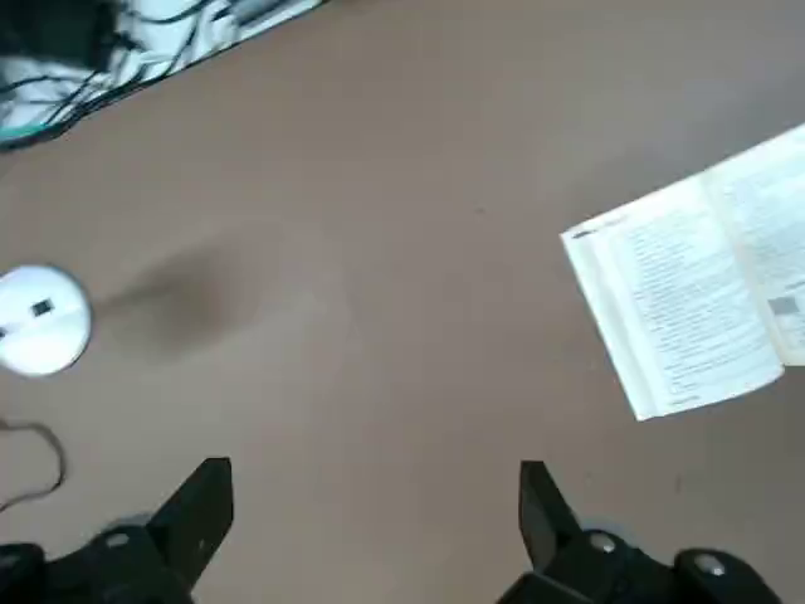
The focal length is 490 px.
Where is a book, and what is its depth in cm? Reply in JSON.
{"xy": [692, 271], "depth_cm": 52.8}
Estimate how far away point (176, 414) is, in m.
0.621
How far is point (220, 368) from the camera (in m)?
0.612
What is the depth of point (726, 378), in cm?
54.2
